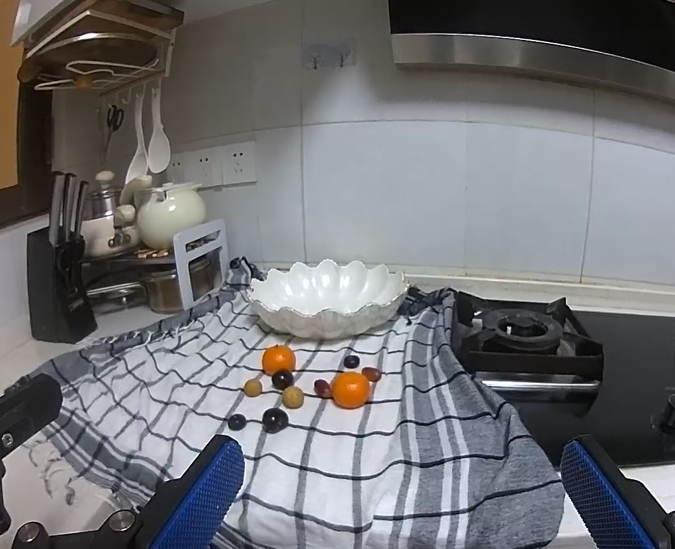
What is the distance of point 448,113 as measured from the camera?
70.7 cm

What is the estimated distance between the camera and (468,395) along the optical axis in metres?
0.407

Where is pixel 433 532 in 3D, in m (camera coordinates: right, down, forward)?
(0.071, 0.207, 0.258)

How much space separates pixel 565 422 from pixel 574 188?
514 millimetres

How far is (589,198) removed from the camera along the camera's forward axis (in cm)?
66.9

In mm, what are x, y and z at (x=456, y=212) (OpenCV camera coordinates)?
(237, -130, 758)

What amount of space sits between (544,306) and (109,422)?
68.8 cm

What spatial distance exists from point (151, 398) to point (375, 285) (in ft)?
1.546

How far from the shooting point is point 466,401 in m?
0.405

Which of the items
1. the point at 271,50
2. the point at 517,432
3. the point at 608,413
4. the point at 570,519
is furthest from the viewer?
the point at 271,50

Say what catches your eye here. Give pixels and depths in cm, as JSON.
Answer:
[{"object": "stove", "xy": [530, 338], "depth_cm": 48.3}]

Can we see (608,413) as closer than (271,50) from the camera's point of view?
Yes

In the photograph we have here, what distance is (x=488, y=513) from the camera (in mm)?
255

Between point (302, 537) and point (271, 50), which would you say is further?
point (271, 50)

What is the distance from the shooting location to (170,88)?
2.765ft

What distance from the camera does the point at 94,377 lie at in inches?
20.68

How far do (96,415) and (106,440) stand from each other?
0.086 metres

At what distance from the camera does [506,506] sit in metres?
0.257
